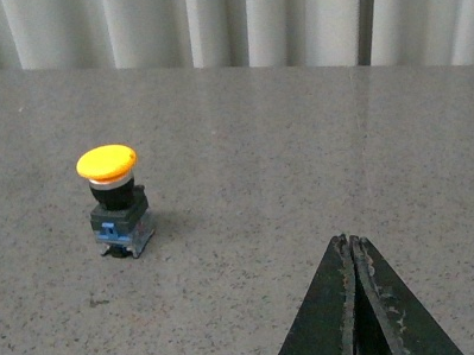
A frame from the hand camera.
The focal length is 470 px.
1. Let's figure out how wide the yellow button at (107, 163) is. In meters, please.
0.037 meters.
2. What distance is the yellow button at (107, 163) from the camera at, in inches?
12.2 inches.
